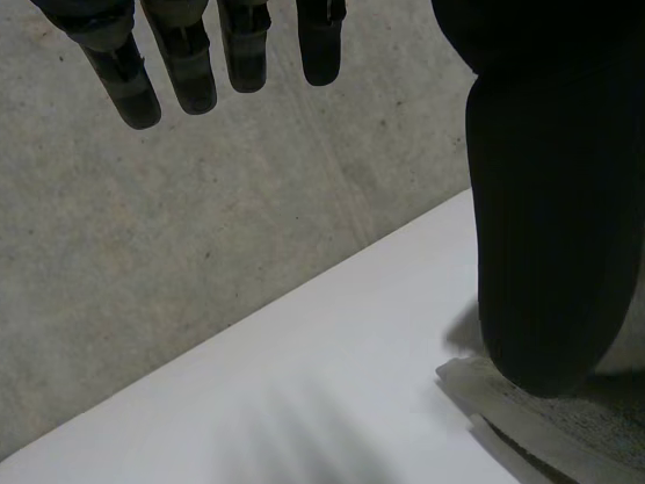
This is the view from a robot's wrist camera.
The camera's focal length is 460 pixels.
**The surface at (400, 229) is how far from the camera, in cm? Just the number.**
68.3

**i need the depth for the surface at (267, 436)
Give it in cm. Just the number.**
35.9

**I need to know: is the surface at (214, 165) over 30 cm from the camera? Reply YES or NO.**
YES

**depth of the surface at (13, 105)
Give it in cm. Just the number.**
51.0

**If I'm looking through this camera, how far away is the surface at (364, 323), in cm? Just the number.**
46.0

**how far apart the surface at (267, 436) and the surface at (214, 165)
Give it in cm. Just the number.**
35.6

